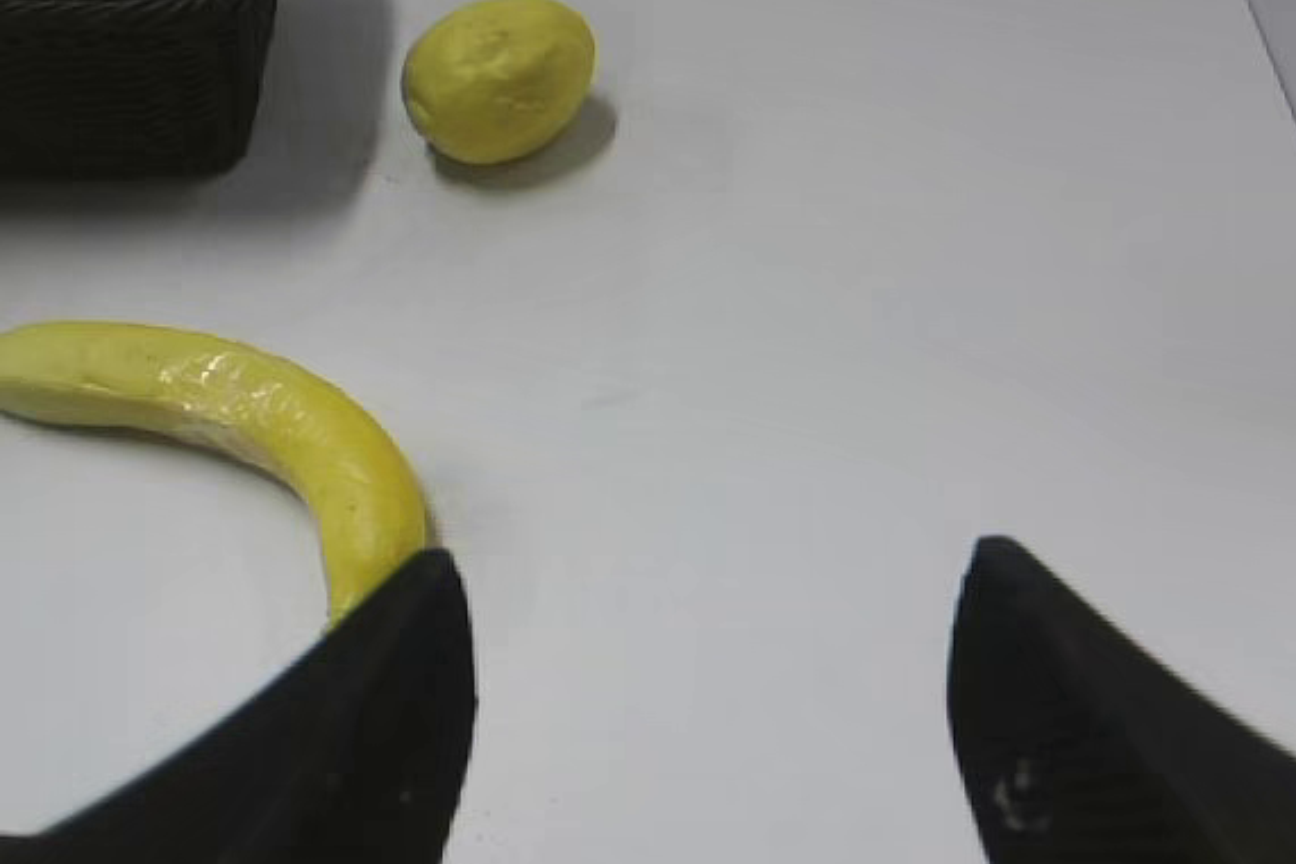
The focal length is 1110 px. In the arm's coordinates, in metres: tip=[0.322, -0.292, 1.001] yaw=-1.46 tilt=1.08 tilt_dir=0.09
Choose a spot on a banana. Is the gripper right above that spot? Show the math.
Banana: pixel (239, 427)
Going straight down, the gripper lands: below the image
Error right in the image ≈ -0.137 m
Error up in the image ≈ 0.152 m
Image right, in the arm's axes = (cos(yaw), sin(yaw)) = (cos(-1.46), sin(-1.46)) = (0.111, -0.994)
Image up, in the arm's axes = (-sin(yaw), cos(yaw)) = (0.994, 0.111)
Move = error right × image right + error up × image up = -0.137 × (0.111, -0.994) + 0.152 × (0.994, 0.111) = (0.136, 0.153) m
Target = tip + move = (0.322, -0.292) + (0.136, 0.153) = (0.458, -0.139) m
Distance to move = √(0.136² + 0.153²) = 0.205 m
Lined up (within 0.02 m)? 0.205 ≥ 0.02, so no
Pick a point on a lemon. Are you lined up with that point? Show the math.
Lemon: pixel (498, 75)
Going straight down, the gripper lands: below the image
Error right in the image ≈ -0.073 m
Error up in the image ≈ 0.305 m
Image right, in the arm's axes = (cos(yaw), sin(yaw)) = (cos(-1.46), sin(-1.46)) = (0.111, -0.994)
Image up, in the arm's axes = (-sin(yaw), cos(yaw)) = (0.994, 0.111)
Move = error right × image right + error up × image up = -0.073 × (0.111, -0.994) + 0.305 × (0.994, 0.111) = (0.295, 0.106) m
Target = tip + move = (0.322, -0.292) + (0.295, 0.106) = (0.617, -0.186) m
Distance to move = √(0.295² + 0.106²) = 0.313 m
Lined up (within 0.02 m)? 0.313 ≥ 0.02, so no
